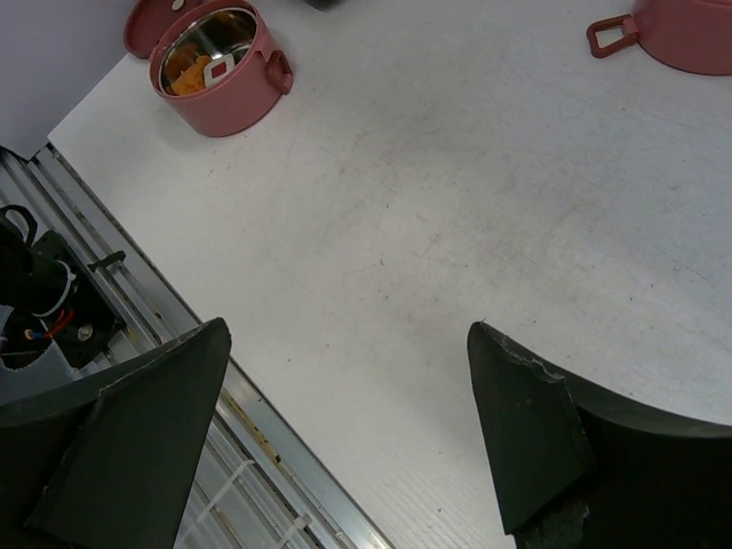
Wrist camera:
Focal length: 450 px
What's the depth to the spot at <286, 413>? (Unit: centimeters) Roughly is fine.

38cm.

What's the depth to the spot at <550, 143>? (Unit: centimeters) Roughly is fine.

39cm.

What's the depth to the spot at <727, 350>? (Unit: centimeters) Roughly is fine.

30cm.

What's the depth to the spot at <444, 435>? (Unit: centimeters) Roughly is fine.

33cm.

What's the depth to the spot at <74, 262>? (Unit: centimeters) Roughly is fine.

52cm.

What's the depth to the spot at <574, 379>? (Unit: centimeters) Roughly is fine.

10cm.

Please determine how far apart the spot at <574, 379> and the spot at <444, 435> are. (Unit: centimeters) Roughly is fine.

26cm.

